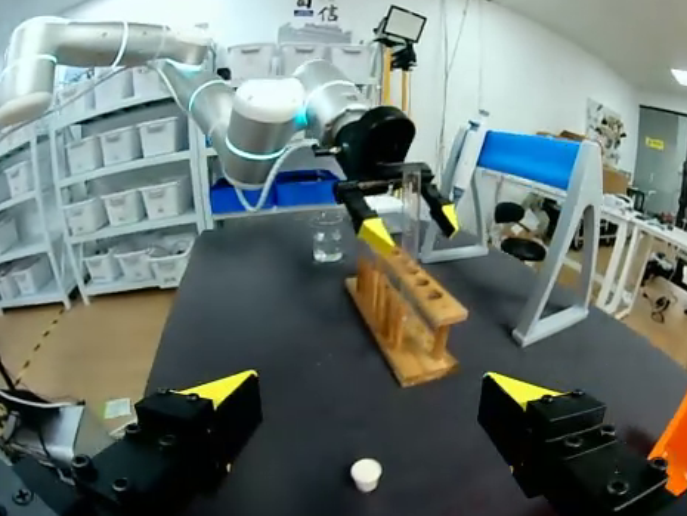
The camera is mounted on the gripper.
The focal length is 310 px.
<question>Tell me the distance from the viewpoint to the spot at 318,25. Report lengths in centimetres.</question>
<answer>About 200.5 centimetres</answer>
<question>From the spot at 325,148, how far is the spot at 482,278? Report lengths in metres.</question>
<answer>About 0.360 metres</answer>
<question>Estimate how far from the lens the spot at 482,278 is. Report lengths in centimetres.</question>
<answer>About 53.3 centimetres</answer>
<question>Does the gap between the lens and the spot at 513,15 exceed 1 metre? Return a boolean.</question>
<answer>True</answer>
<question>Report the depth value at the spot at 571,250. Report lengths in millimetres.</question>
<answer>About 2662 millimetres</answer>
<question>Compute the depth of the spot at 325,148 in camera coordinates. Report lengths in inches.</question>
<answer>About 15.8 inches</answer>
